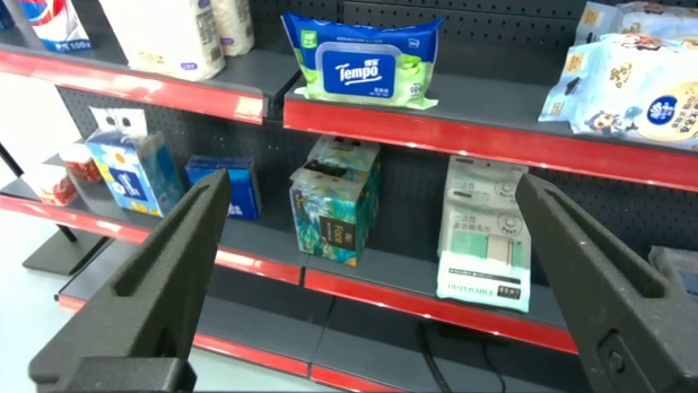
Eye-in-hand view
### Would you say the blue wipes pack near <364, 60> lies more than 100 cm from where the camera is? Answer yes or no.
No.

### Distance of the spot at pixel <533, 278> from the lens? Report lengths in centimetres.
The spot at pixel <533, 278> sits about 79.1 cm away.

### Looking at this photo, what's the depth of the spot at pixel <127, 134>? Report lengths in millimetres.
781 mm, roughly.

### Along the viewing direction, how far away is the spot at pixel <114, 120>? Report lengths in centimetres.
It's about 78.3 cm away.

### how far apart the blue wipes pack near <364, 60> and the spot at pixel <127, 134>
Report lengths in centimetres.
Roughly 57.5 cm.

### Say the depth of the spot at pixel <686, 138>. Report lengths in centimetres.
It's 42.7 cm away.

